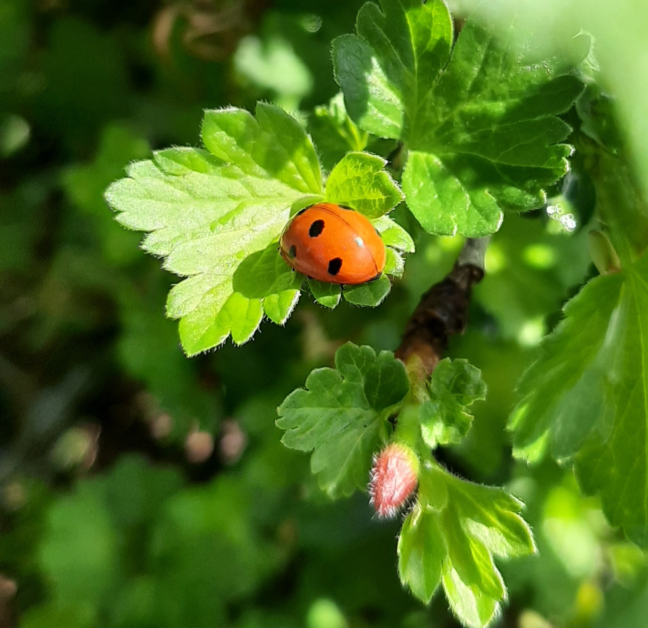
distance camera the shaded leaf @ x=450, y=401
Report lengths in inches. Leave out the unit.
Answer: 2.6
Set the gripper width for the small leaf cluster @ x=248, y=219: how wide is it? Report lengths in inches. Leave out the unit.
Answer: 0.7
What's the straight distance from the small leaf cluster @ x=248, y=219 over to the red ladybug shell @ x=333, y=245? Report lengths in inches. Leave out the unit.
Answer: 0.3
So how far is the shaded leaf @ x=450, y=401 from the plant branch @ x=444, y=308? Report lengths in inches. Leave out the unit.
Answer: 0.3
